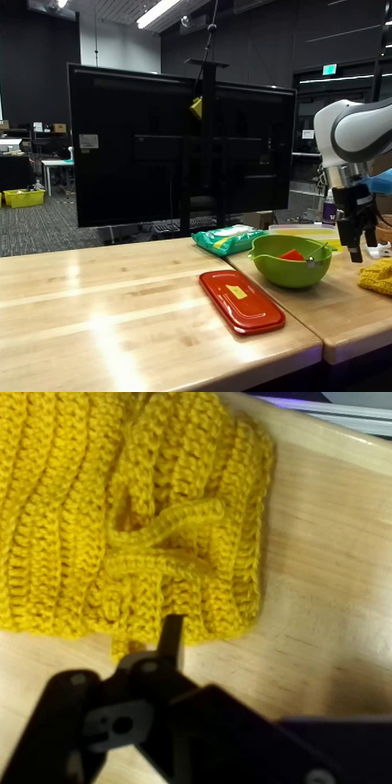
Q: Find the distance between the yellow knit at pixel column 35, row 528 and the camera.
A: I'd estimate 24.6 centimeters.
Q: Find the distance between the spot at pixel column 84, row 467 and the camera.
A: I'd estimate 24.5 centimeters.
Q: Find the distance between the spot at pixel column 126, row 429 and the camera.
A: I'd estimate 22.3 centimeters.
